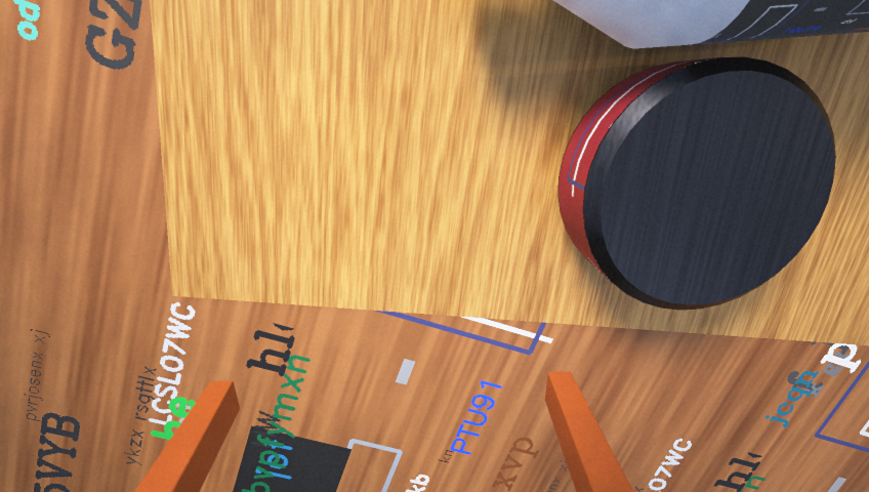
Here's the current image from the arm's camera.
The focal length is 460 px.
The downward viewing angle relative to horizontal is 71°.
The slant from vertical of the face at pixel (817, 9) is 32°.
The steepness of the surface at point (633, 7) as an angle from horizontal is 65°.
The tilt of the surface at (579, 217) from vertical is 1°.
